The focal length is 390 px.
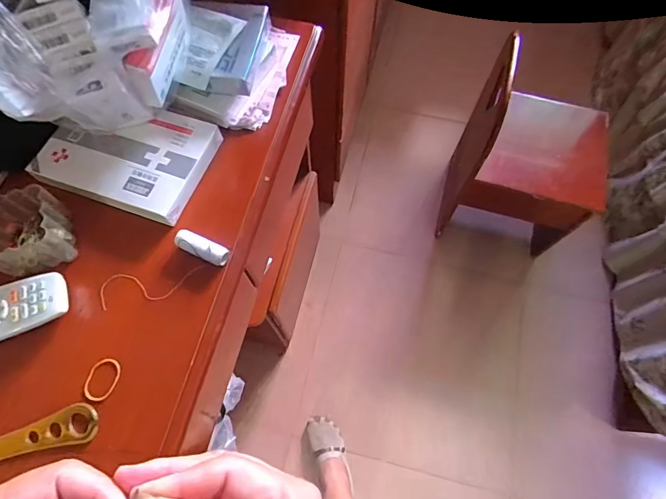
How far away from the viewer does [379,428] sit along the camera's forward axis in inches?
43.90

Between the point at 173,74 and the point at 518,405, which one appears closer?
the point at 173,74

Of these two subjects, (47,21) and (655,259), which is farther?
(655,259)

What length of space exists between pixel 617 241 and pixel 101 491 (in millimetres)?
1477

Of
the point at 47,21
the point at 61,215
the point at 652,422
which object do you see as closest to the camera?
the point at 47,21

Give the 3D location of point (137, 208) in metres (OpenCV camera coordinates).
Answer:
(-0.217, -0.046, 0.430)

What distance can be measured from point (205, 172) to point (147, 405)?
25.8cm

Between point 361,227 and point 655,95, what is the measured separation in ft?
3.306

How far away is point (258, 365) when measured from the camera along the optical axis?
3.693 feet

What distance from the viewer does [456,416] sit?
1149 mm

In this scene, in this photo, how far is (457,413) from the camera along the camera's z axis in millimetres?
1149

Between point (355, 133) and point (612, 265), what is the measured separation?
0.960 m

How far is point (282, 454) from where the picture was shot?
1073 millimetres

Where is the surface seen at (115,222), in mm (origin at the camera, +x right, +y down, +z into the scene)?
(-244, -30, 435)

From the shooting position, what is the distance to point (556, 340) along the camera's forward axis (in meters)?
1.233

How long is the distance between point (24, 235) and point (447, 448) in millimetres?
1138

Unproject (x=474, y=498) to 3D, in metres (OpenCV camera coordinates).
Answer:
(0.390, 0.688, 1.071)

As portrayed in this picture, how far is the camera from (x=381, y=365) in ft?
3.804

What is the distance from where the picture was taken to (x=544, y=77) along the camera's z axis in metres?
1.760

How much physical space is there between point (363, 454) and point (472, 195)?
95.2cm

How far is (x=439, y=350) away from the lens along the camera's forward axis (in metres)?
1.245

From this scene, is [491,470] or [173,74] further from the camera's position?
[491,470]

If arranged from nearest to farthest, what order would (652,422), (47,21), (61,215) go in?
(47,21), (61,215), (652,422)
